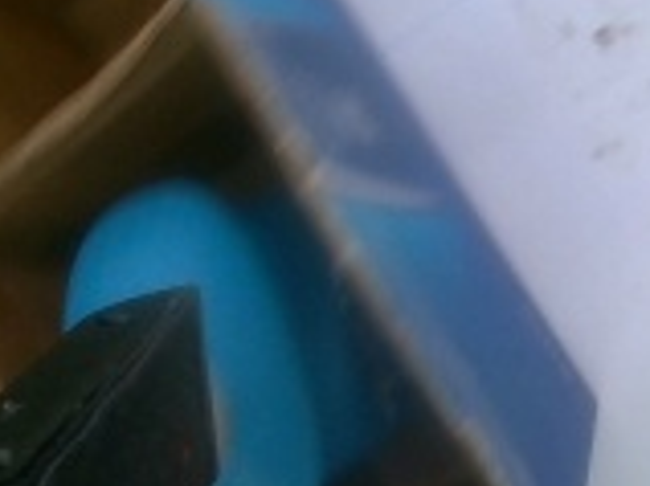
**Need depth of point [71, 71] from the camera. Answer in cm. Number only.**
35.4

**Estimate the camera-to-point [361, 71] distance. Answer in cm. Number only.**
30.0

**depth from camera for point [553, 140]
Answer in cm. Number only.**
32.2

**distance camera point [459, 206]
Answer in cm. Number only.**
31.1

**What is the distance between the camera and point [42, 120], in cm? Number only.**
31.9

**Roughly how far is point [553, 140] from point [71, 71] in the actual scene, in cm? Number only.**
18.4

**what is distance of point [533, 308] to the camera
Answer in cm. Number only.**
32.7

